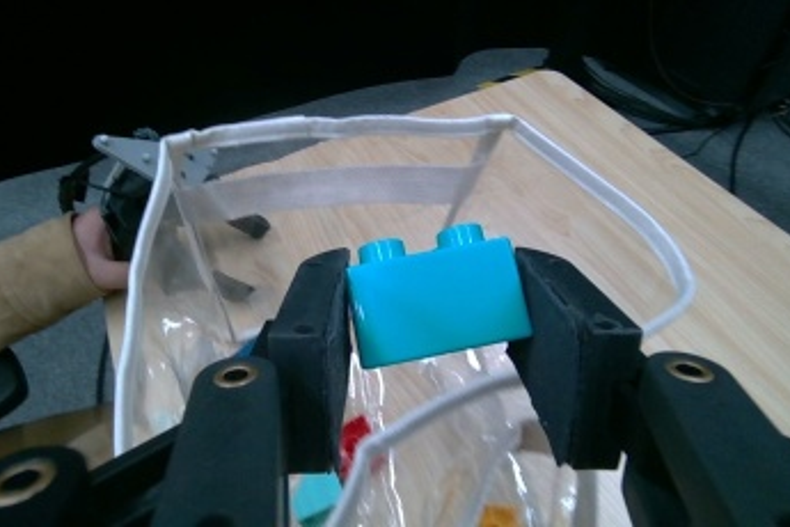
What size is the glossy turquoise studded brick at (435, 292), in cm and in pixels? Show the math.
Physical size ≈ 3.1 cm
Opposite edges: (354, 309), (518, 275)
Size in pixels = √((518 - 354)² + (309 - 275)²) = 167 px
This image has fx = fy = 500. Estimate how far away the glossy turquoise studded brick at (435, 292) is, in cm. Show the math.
Distance = focal length · physical size / size in pixels = 500 · 3.1 / 167 = 9.3 cm
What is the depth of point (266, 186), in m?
0.304
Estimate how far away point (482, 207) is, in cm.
50.6
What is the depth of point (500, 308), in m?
0.091
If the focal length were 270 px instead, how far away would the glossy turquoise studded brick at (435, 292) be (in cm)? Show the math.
Distance = focal length · physical size / size in pixels = 270 · 3.1 / 167 = 5.0 cm
